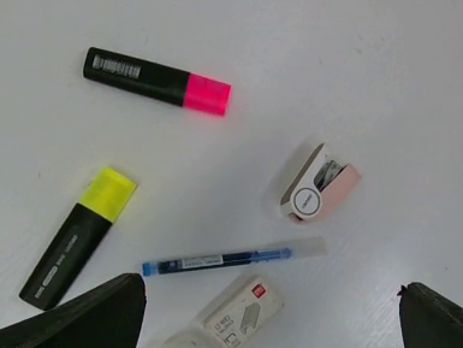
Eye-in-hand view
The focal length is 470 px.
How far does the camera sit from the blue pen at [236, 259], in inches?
The blue pen at [236, 259] sits about 13.9 in away.
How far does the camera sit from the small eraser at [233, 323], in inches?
The small eraser at [233, 323] sits about 13.5 in away.
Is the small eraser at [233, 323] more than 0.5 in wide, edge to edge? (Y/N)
Y
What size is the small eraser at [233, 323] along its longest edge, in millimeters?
Roughly 53 mm at its longest.
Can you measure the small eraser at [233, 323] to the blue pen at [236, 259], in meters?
Around 0.047 m.
